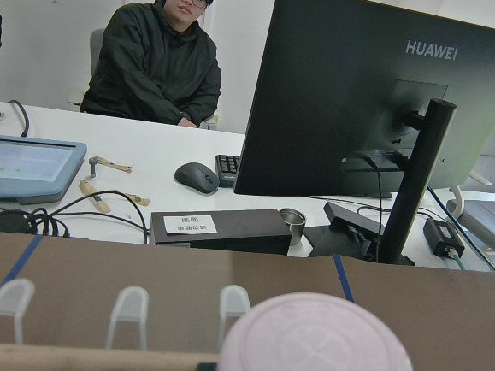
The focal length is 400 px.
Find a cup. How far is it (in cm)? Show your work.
Pixel: (296, 220)
Edge pixels: (290, 208), (300, 239)
Size in the image = √((300 - 290)² + (239 - 208)²) = 33 px
Real size ≈ 6.1 cm
Depth = focal length × real size / size in the image = 400 × 6.1 / 33 = 73.9 cm
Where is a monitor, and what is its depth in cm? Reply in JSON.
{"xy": [352, 67], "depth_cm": 56.6}
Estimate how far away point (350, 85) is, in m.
0.581
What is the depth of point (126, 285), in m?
0.455
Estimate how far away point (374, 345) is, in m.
0.124
